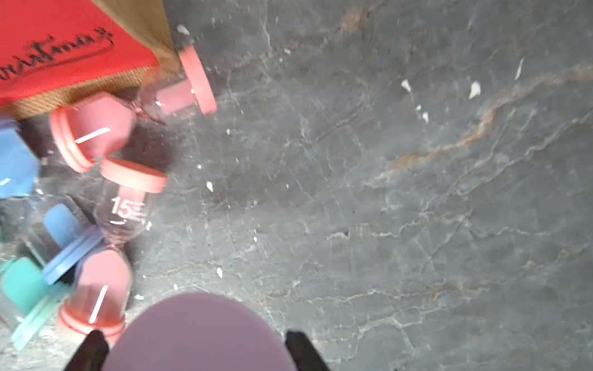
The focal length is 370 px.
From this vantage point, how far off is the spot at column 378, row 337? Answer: 30.1 cm
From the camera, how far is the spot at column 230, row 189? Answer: 26.6 cm
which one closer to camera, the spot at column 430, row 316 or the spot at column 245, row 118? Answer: The spot at column 245, row 118
